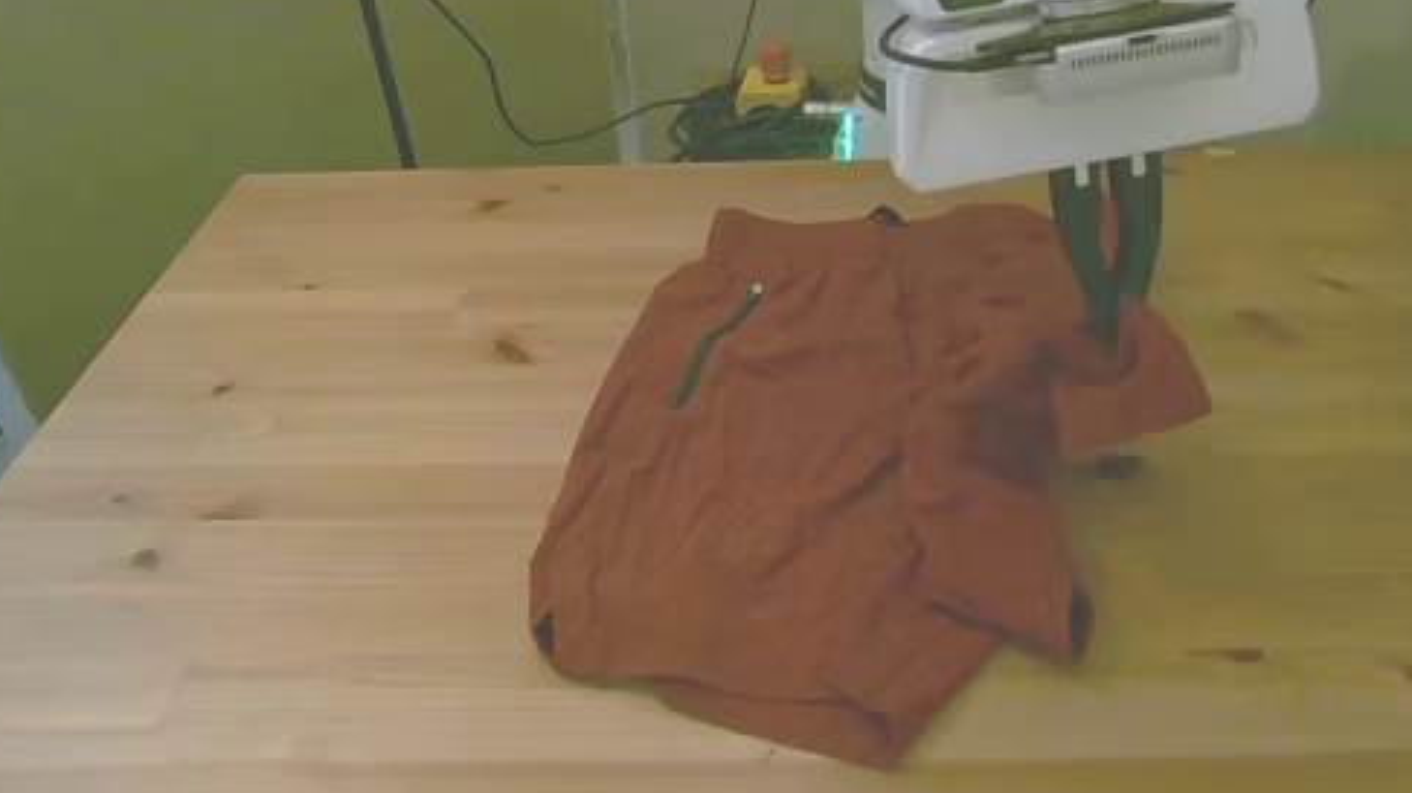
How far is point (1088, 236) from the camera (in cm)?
54.8
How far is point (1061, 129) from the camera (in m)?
0.53
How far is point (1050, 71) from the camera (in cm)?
52.1
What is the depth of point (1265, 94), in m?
0.53
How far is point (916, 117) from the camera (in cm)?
51.8
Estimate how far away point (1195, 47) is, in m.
0.52
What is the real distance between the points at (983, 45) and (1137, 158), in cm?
9.8
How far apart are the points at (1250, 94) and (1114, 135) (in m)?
0.07
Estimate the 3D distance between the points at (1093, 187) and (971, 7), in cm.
11.1
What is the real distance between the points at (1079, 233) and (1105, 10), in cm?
10.8
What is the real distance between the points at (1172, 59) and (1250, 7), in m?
0.04
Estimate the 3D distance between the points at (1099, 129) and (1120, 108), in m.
0.01
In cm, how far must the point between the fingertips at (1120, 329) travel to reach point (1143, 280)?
3.2
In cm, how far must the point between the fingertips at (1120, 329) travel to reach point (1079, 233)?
6.2
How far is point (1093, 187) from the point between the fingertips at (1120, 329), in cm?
8.1
